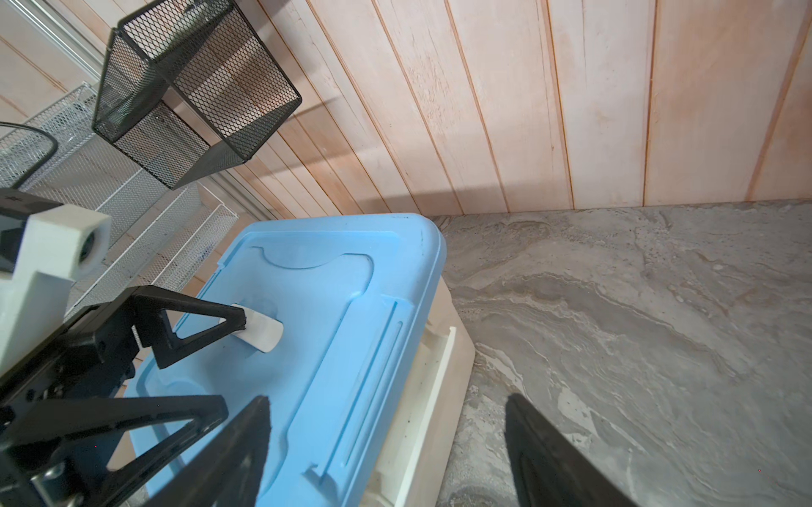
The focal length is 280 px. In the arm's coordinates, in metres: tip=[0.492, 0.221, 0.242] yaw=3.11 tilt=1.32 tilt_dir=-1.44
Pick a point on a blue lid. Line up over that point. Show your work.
Blue lid: at (342, 277)
Where the gripper would land: (526, 497)
Gap right in the image ~ -0.066 m
Gap up in the image ~ 0.116 m
Image right, in the arm's axes = (cos(yaw), sin(yaw)) = (cos(3.11), sin(3.11)) = (-1.000, 0.032)
Image up, in the arm's axes = (-sin(yaw), cos(yaw)) = (-0.032, -1.000)
Move = gap right * image right + gap up * image up = -0.066 * (-1.000, 0.032) + 0.116 * (-0.032, -1.000) = (0.062, -0.118) m
New position = tip + move = (0.492, 0.221) + (0.062, -0.118) = (0.554, 0.103) m
Length of the move = sqrt(0.062**2 + (-0.118)**2) = 0.133 m
Lined up before moving (within 0.02 m)? 0.133 >= 0.02, so no
